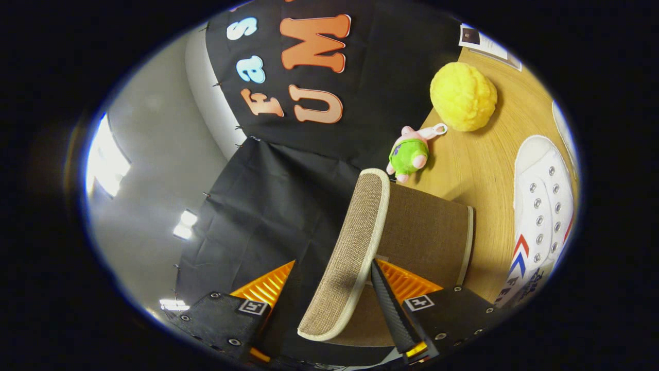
Measured point to point, the brown fabric storage box at column 427, row 232 and the spot at column 237, row 199 are 118.7 cm apart.
Measured point to point, the spot at column 247, row 254 and the spot at column 249, row 113 are 114.8 cm apart.
Measured point to point, the spot at column 211, row 170 and the spot at column 366, row 138 are 204.3 cm apart.
Measured point to point, the spot at column 192, row 203 and the spot at column 315, row 205 are 170.6 cm apart.
